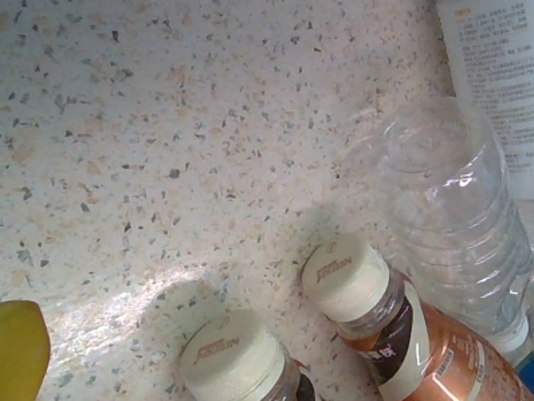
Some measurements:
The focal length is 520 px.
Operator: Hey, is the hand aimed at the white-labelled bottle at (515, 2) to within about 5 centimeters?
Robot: nope
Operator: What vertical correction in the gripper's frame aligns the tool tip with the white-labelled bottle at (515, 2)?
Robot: up by 2.6 centimeters
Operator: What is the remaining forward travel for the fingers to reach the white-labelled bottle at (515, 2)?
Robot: 15.3 centimeters
